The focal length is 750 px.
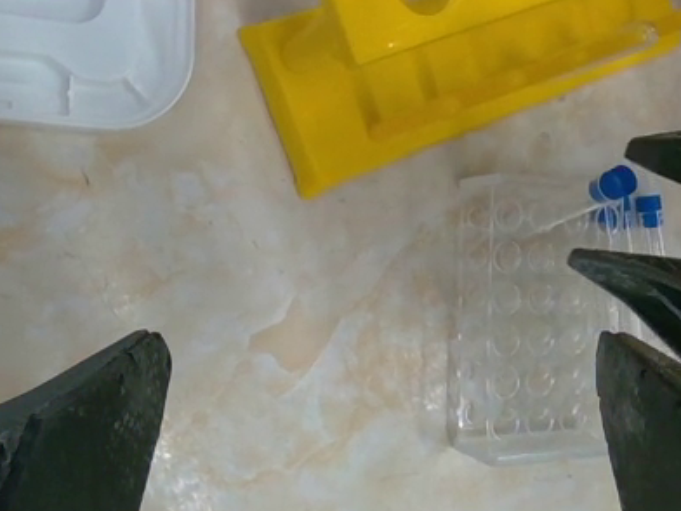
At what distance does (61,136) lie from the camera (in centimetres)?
30.2

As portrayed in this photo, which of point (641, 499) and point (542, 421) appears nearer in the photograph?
point (641, 499)

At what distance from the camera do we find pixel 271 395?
33.2cm

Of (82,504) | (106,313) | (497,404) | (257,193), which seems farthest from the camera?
(497,404)

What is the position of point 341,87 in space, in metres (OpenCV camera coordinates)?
(0.001, -0.073, 0.329)

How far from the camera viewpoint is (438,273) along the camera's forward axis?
362mm

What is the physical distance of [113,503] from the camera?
4.80 inches

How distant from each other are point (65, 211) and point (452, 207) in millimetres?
175

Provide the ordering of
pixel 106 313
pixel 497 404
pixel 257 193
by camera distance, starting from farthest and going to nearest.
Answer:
pixel 497 404, pixel 257 193, pixel 106 313

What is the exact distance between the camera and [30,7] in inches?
11.62

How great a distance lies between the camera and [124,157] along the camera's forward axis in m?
0.310

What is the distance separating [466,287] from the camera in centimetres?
36.6

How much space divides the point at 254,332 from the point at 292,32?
0.130m

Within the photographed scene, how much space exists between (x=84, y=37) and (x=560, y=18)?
22.6 centimetres

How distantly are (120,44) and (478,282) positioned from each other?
0.639ft

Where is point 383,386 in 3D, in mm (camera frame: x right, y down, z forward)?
(20, 61, 351)

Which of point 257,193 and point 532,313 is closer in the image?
point 257,193

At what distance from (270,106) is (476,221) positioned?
116 mm

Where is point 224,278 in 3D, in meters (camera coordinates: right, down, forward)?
(-0.049, 0.010, 0.325)

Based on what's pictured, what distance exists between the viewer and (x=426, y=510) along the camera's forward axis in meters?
0.358

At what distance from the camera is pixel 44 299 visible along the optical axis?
0.299 metres

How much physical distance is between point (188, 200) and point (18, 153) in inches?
2.65

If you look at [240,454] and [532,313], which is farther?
[532,313]
